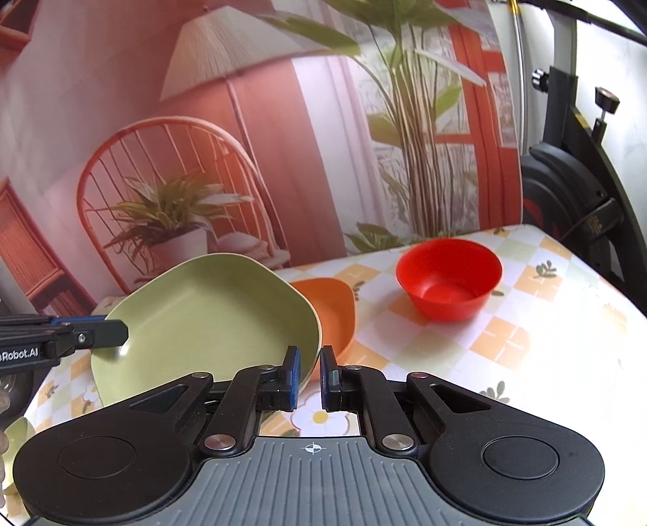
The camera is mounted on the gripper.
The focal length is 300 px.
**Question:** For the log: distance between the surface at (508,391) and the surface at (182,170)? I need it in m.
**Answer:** 0.58 m

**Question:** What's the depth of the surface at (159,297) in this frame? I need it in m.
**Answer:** 0.20 m

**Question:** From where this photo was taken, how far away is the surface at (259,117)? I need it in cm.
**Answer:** 45 cm

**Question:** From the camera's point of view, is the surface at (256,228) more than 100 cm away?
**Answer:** No

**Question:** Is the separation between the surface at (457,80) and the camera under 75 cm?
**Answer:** Yes

